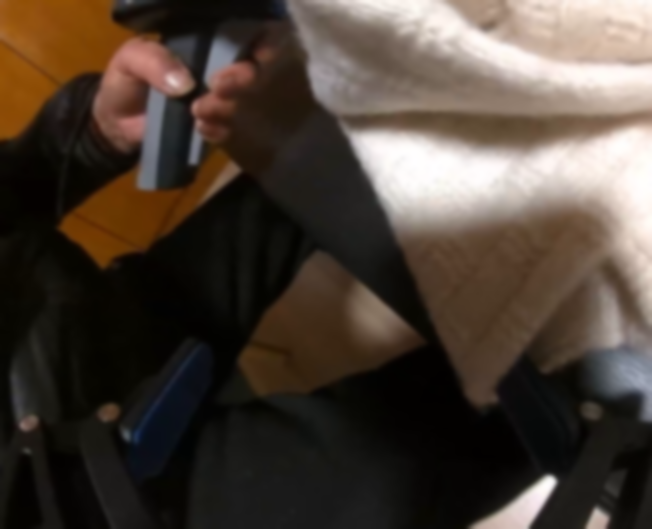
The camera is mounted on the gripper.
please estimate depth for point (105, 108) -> About 16.6 cm
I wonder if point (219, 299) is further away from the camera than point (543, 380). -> Yes
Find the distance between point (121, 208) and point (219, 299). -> About 112.4 cm
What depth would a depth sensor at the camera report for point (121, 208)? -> About 116.5 cm
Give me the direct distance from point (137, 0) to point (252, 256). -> About 28.9 cm
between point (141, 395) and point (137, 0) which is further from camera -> Point (137, 0)
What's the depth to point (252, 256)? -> About 36.6 cm
